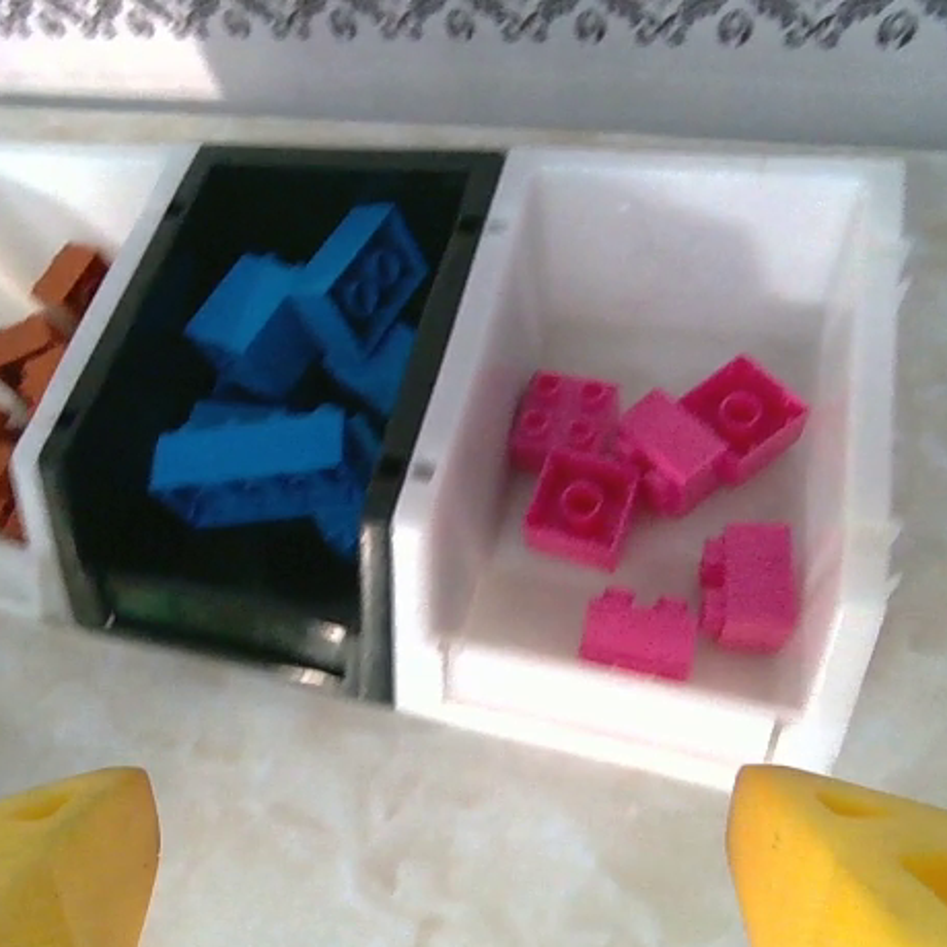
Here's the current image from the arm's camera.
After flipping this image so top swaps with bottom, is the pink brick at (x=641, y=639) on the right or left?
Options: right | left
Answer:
right
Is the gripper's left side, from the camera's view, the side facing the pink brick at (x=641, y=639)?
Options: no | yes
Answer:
no
